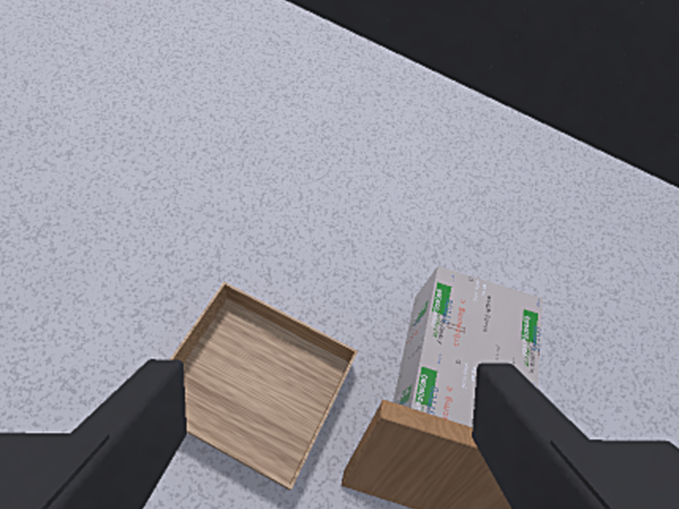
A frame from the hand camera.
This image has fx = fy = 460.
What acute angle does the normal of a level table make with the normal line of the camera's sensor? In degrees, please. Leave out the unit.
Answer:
30
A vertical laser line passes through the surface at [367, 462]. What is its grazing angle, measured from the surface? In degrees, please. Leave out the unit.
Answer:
20
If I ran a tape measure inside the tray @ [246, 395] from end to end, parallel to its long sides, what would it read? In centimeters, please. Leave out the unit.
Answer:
9.2
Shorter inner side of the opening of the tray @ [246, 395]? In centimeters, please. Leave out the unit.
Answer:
8.3
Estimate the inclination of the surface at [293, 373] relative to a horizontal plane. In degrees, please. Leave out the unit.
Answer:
0
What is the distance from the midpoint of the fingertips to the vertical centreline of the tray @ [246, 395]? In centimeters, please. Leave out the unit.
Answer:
5.0
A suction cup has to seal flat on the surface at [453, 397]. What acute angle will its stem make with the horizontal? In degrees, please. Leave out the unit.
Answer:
90
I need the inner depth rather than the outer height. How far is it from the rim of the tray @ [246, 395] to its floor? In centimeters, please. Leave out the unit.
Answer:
2.4
